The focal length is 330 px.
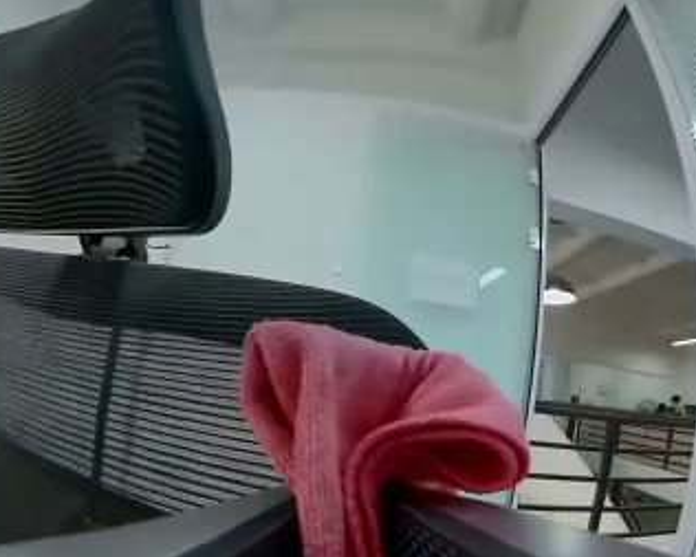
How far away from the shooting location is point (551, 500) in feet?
5.009

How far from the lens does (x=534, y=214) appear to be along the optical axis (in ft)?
4.930

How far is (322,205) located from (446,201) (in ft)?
1.935

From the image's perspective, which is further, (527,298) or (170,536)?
(527,298)

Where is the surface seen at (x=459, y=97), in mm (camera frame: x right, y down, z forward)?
(636, -1073, 1800)

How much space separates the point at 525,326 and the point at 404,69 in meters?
1.692

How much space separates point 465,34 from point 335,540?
111.01 inches

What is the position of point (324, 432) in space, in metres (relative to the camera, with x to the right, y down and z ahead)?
(-0.006, 0.041, 0.083)

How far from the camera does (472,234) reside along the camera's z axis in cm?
148.8

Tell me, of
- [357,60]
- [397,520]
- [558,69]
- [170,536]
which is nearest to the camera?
[170,536]

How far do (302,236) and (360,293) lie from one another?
0.393 m

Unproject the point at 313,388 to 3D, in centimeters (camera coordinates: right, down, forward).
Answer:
(-1.0, 3.1, 8.9)

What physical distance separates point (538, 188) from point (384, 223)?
2.714 ft

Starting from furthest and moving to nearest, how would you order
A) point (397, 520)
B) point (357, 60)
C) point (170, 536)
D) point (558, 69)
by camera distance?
1. point (357, 60)
2. point (558, 69)
3. point (397, 520)
4. point (170, 536)

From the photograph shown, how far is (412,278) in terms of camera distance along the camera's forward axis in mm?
1449

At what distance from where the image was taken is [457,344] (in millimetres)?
1357

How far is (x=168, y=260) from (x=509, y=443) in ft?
5.957

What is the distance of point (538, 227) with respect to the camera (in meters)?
1.488

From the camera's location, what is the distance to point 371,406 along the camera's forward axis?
0.093 meters

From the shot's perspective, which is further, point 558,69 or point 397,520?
point 558,69

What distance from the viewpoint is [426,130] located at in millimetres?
1688

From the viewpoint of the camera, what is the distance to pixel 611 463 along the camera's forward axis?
4.638 feet
